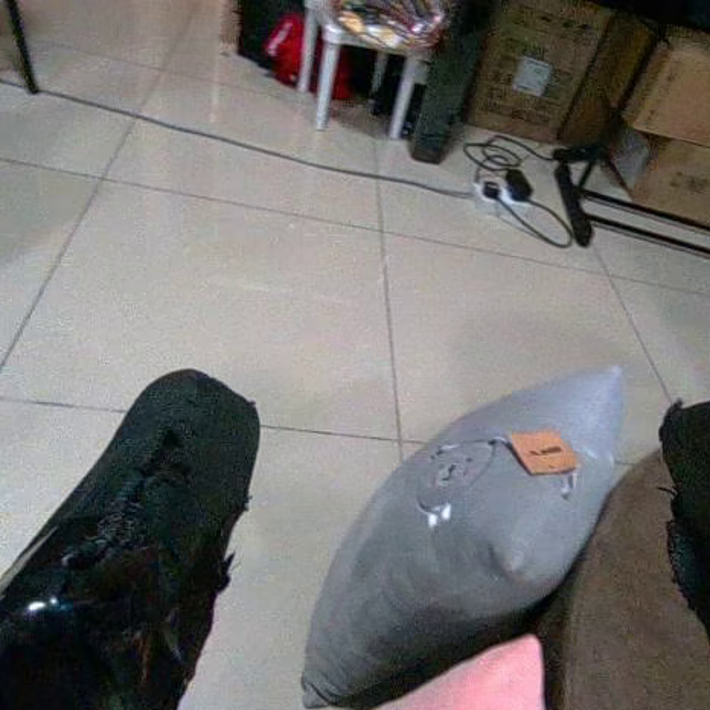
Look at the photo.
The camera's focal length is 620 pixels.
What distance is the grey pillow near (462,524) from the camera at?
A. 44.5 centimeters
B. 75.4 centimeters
A.
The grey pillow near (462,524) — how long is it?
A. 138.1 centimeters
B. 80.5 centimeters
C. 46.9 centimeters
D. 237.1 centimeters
C.
